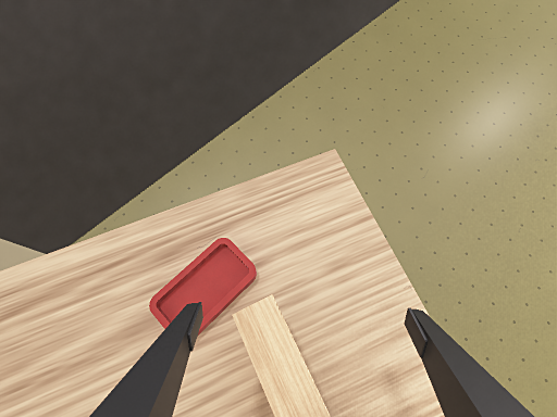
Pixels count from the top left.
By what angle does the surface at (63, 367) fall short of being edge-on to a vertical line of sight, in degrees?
90
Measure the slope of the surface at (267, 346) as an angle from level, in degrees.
0
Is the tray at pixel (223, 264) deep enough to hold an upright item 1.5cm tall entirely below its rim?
No
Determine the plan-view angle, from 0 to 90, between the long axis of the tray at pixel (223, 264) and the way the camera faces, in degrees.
44
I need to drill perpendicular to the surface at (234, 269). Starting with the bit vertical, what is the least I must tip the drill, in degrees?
0
